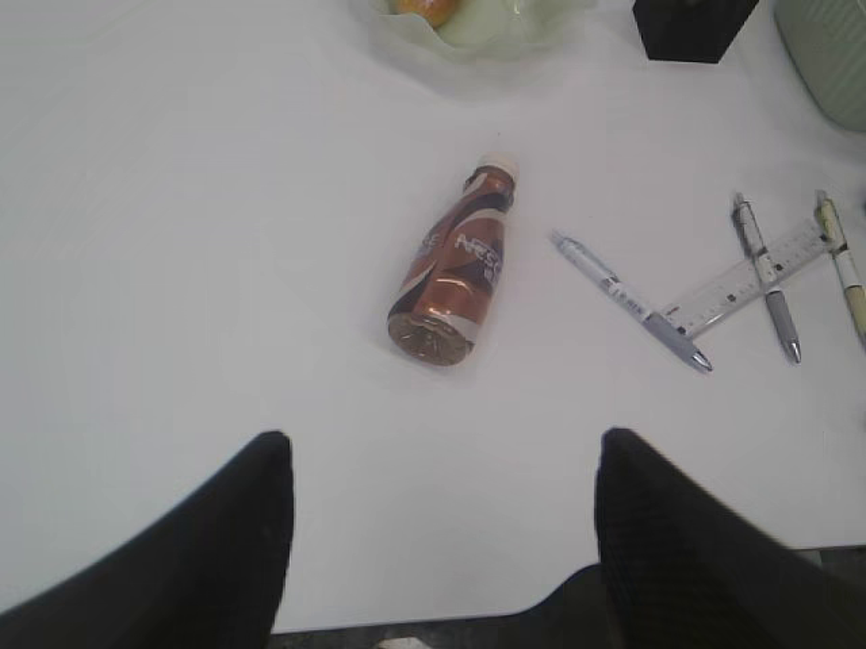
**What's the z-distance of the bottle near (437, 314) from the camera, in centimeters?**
approx. 39.8 centimeters

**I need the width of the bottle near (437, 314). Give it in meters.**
approx. 0.054 meters

